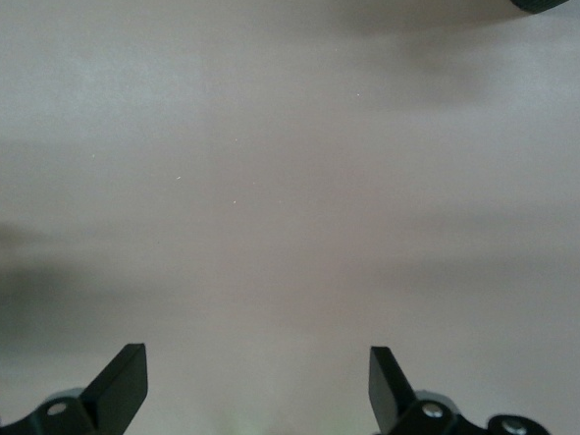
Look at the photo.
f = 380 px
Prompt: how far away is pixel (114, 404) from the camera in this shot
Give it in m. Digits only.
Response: 0.121

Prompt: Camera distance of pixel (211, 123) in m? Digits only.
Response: 0.539

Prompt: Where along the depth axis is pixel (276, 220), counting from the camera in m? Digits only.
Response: 0.569

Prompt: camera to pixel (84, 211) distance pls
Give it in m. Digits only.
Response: 0.575

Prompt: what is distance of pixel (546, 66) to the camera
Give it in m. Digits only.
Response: 0.508

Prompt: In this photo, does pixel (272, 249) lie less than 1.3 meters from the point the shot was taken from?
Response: Yep

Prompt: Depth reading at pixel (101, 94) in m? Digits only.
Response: 0.535

